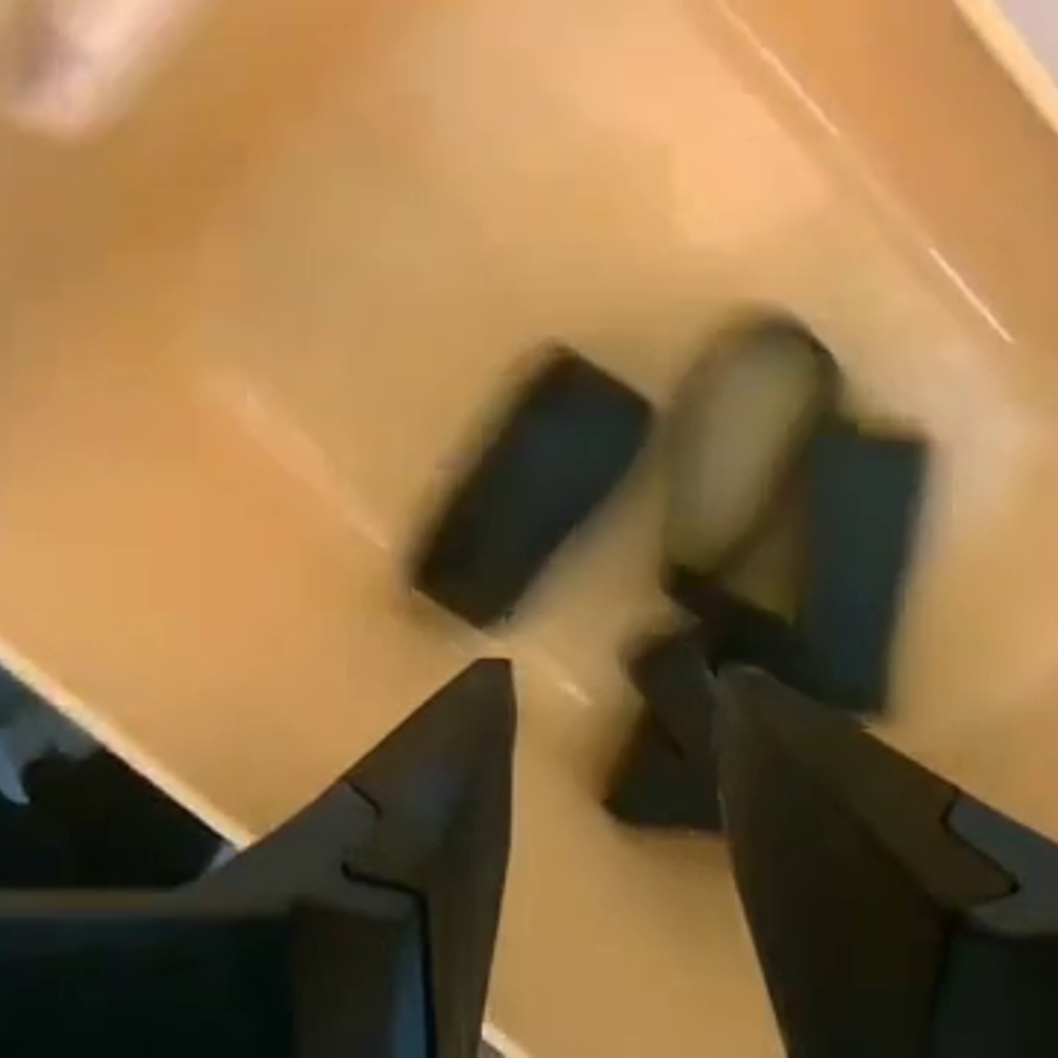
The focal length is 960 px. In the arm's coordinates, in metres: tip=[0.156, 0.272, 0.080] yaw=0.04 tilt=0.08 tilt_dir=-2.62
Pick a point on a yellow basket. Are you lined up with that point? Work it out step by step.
Yellow basket: pixel (177, 383)
Where the gripper would land: (621, 482)
Gap right in the picture ≈ -0.082 m
Gap up in the picture ≈ 0.017 m
Picture right, in the arm's axes = (cos(yaw), sin(yaw)) = (cos(0.04), sin(0.04)) = (0.999, 0.040)
Picture up, in the arm's axes = (-sin(yaw), cos(yaw)) = (-0.040, 0.999)
Move = gap right × picture right + gap up × picture up = -0.082 × (0.999, 0.040) + 0.017 × (-0.040, 0.999) = (-0.083, 0.014) m
New position = tip + move = (0.156, 0.272) + (-0.083, 0.014) = (0.073, 0.286) m
Distance to move = √((-0.083)² + 0.014²) = 0.084 m
Lined up (within 0.02 m)? 0.084 ≥ 0.02, so no
